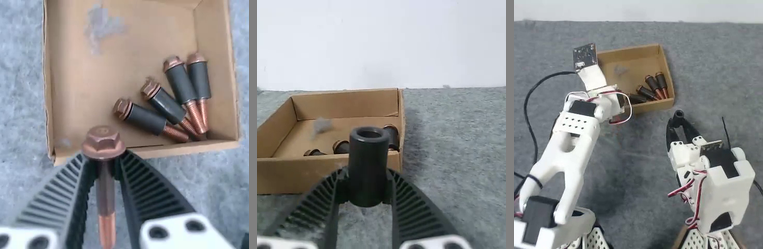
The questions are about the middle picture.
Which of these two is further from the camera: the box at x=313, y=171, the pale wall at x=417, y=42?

The pale wall.

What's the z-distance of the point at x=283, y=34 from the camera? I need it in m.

About 0.448 m.

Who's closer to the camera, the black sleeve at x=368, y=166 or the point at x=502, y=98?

The black sleeve at x=368, y=166.

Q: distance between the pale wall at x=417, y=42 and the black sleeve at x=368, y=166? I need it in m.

About 0.336 m.

